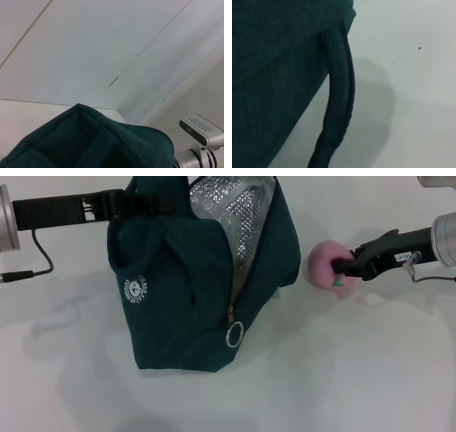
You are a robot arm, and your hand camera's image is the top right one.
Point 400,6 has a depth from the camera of 422 millimetres.
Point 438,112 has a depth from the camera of 313 millimetres.
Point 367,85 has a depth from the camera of 344 millimetres.
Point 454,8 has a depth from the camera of 407 millimetres.
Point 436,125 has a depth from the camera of 304 millimetres.
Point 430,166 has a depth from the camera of 279 millimetres.
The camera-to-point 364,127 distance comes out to 310 millimetres.
